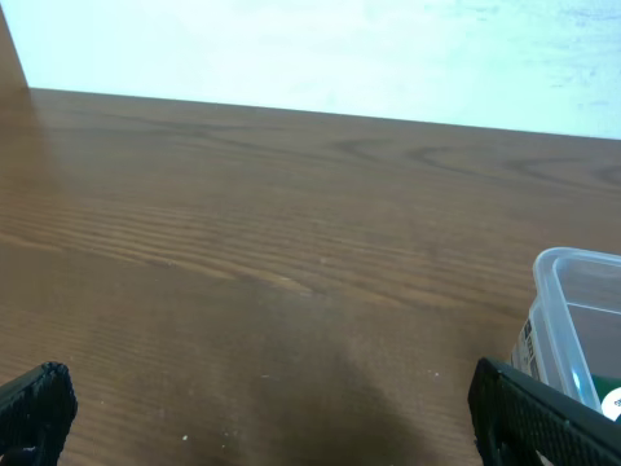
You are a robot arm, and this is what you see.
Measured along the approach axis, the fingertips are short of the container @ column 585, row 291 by 11.7 cm.
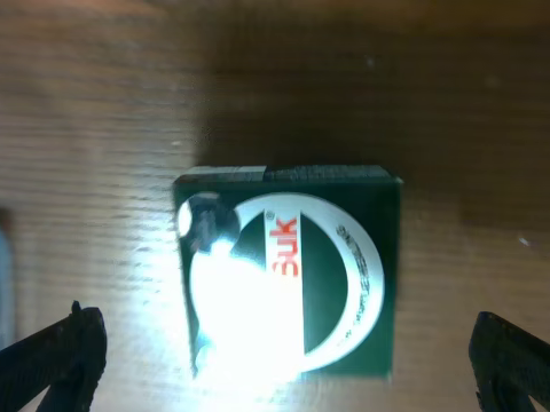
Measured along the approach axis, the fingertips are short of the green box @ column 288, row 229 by 1.4 cm.
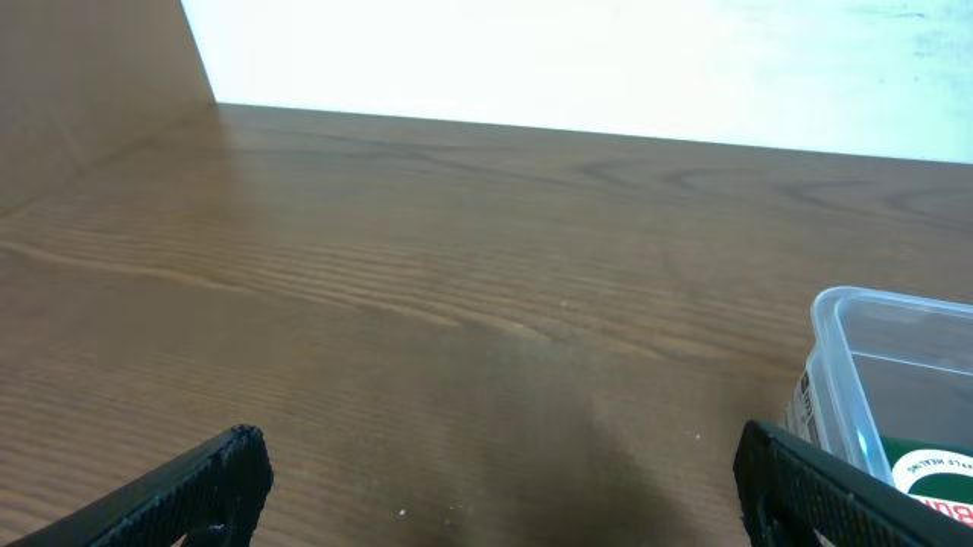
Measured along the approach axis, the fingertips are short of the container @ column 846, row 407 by 6.2 cm.
